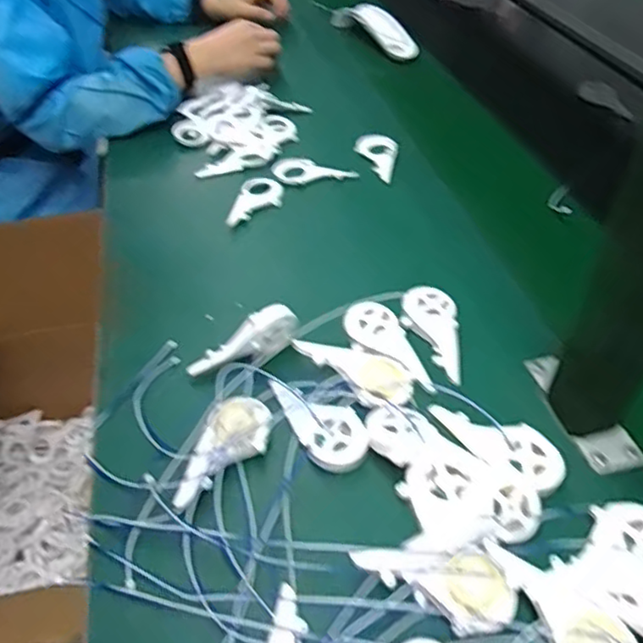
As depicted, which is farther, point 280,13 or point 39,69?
point 280,13

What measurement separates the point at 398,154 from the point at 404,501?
457 mm

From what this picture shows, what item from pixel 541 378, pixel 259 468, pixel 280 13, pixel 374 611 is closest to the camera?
pixel 374 611

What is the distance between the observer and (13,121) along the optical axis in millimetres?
748

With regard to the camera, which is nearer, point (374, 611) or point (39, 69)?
point (374, 611)

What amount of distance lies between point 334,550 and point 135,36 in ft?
3.310

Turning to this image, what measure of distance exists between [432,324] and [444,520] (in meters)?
0.176

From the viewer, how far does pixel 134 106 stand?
0.780m

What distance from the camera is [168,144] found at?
777mm

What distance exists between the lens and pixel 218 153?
762 mm

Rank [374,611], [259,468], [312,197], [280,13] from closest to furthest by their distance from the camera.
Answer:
[374,611], [259,468], [312,197], [280,13]

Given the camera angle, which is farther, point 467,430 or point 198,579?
point 467,430

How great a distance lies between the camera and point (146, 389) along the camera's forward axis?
505 millimetres

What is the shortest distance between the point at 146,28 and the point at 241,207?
0.650 metres

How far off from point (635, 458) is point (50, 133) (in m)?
0.717

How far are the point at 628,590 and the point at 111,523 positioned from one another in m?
0.320

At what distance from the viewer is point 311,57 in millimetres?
991

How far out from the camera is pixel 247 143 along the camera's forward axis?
0.762m

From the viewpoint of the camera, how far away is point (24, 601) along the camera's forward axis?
684 millimetres

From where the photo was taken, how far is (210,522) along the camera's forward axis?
1.366 feet

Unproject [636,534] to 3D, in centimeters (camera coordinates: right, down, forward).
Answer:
(19.5, 12.9, 41.5)

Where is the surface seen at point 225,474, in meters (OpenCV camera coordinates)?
(-0.067, 0.104, 0.444)

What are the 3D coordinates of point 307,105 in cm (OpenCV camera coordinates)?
(-2.1, -30.7, 84.6)
